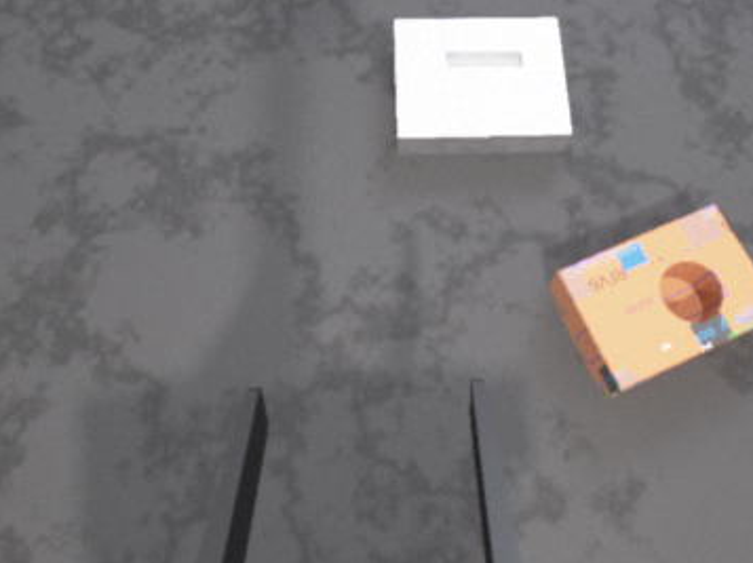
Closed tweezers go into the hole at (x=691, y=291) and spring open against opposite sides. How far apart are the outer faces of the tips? 0.9 inches
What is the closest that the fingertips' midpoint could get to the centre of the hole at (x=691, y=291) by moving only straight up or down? 4.5 inches
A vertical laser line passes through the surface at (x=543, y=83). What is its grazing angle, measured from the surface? 90 deg
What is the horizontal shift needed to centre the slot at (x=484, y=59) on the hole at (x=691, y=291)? 4.6 inches
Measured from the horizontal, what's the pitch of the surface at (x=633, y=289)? 0 deg
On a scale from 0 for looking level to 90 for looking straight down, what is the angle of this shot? 73 deg
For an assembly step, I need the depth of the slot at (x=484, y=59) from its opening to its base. 0.2 inches
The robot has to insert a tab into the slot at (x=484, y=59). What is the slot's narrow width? 0.3 inches
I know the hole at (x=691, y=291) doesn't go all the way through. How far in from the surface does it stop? 0.7 inches
